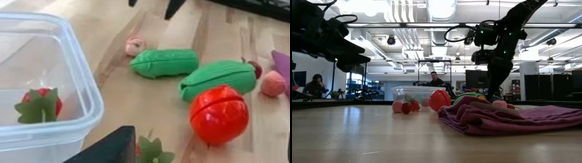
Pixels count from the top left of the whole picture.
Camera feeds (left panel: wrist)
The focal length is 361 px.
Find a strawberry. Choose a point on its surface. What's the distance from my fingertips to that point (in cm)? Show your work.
Where the fingertips would meet: at (214, 141), depth ≈ 11.0 cm
Strawberry: at (42, 104), depth ≈ 28.3 cm
Ahead = object depth - fingertip depth = 28.3 - 11.0 = 17.3 cm
Right of the fingertips ≈ -11.9 cm
Down from the fingertips ≈ 0.1 cm
Distance = sqrt(ahead^2 + right^2 + down^2) = sqrt(17.3^2 + (-11.9)^2 + 0.1^2) = 21.0 cm
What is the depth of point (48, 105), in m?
0.28
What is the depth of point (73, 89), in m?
0.28
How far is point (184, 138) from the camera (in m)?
0.31
